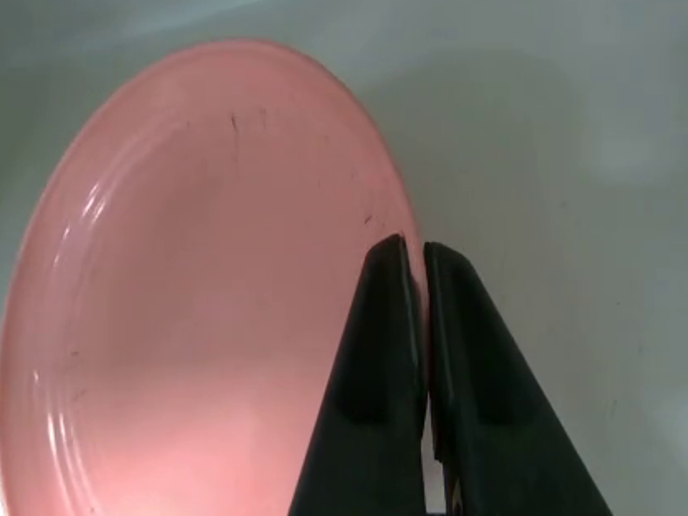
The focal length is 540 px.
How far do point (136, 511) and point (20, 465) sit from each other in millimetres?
43

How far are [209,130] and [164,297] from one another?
0.189 feet

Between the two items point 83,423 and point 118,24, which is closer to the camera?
point 83,423

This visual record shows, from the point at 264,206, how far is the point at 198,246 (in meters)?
0.031

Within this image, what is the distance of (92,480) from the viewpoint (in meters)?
0.170

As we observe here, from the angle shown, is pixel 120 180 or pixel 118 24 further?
pixel 118 24

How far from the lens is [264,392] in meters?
0.161

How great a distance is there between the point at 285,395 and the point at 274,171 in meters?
0.065

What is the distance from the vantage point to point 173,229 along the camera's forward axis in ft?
0.605

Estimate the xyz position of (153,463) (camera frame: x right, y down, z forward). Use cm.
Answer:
(-5.9, 6.4, 16.9)

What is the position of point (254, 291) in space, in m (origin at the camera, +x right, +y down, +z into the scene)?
(-0.027, 0.010, 0.167)

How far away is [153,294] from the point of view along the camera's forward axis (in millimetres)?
187

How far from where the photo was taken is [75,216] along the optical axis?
19.2cm

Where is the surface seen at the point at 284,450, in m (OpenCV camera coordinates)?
(-0.017, 0.054, 0.152)

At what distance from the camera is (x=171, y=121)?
0.581ft

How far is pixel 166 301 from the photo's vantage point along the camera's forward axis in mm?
185

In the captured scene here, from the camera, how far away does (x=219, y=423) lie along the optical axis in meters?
0.167

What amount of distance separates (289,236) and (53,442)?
0.335 ft

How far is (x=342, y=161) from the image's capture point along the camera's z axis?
142 mm

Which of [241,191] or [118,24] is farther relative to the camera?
[118,24]
